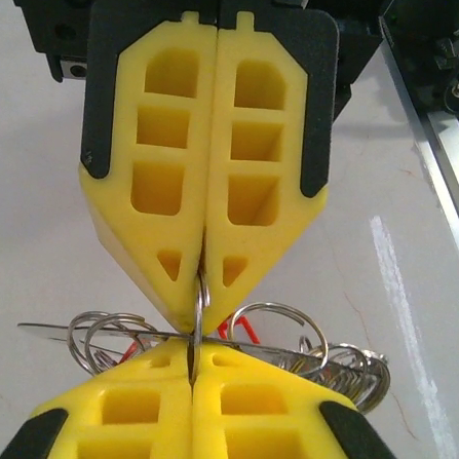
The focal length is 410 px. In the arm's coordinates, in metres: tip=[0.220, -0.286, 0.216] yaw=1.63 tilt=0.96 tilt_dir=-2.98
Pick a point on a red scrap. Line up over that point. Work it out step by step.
Red scrap: pixel (244, 324)
Where the gripper would land: (240, 406)
Gap right in the image ≈ 0.007 m
Gap up in the image ≈ 0.054 m
Image right, in the arm's axes = (cos(yaw), sin(yaw)) = (cos(1.63), sin(1.63)) = (-0.059, 0.998)
Image up, in the arm's axes = (-sin(yaw), cos(yaw)) = (-0.998, -0.059)
Move = gap right × image right + gap up × image up = 0.007 × (-0.059, 0.998) + 0.054 × (-0.998, -0.059) = (-0.054, 0.004) m
Target = tip + move = (0.220, -0.286) + (-0.054, 0.004) = (0.166, -0.282) m
Distance to move = √((-0.054)² + 0.004²) = 0.054 m
Lined up before moving (within 0.02 m)? 0.054 ≥ 0.02, so no
